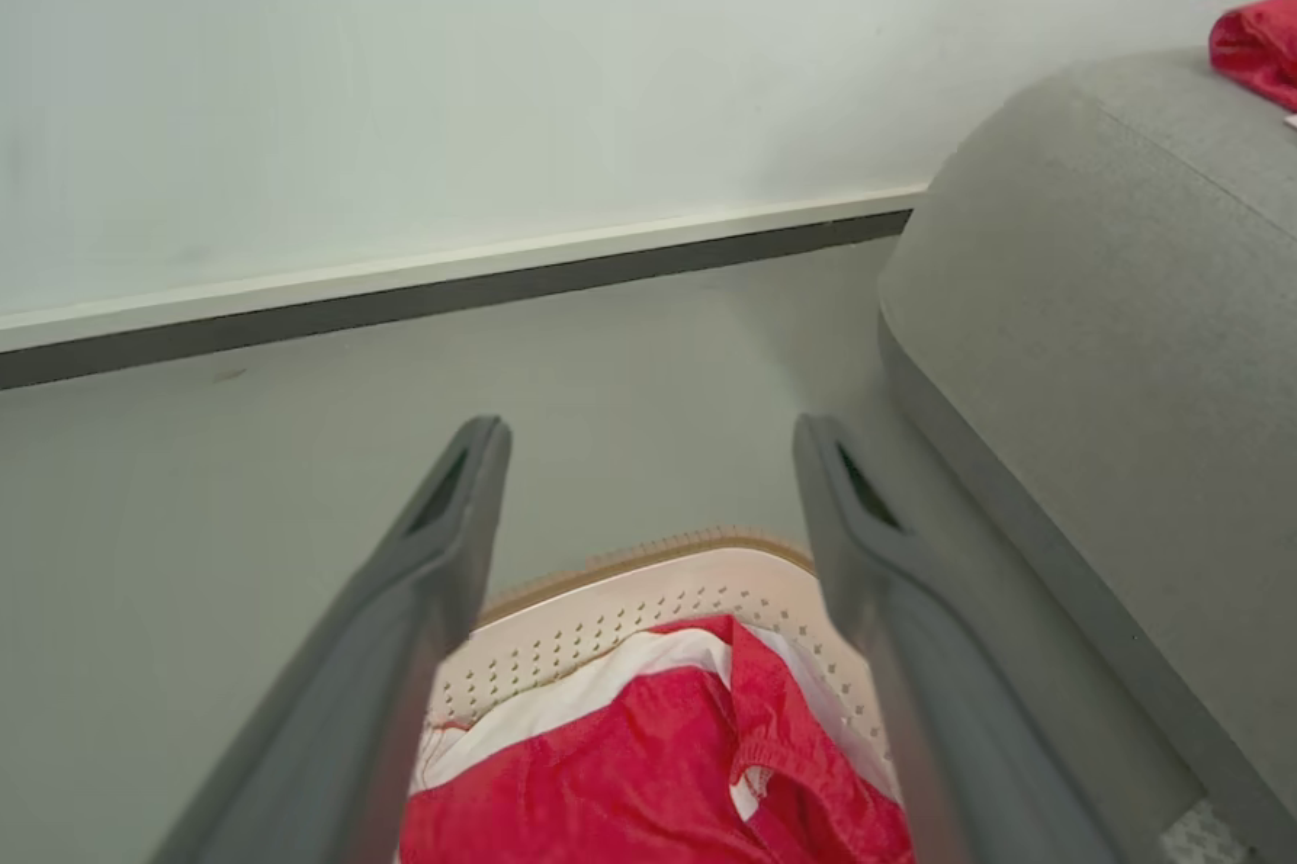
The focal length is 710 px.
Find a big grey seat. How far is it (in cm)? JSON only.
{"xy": [1222, 362], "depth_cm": 37.3}
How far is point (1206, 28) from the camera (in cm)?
82.5
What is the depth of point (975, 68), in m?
0.736
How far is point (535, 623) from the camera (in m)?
0.371
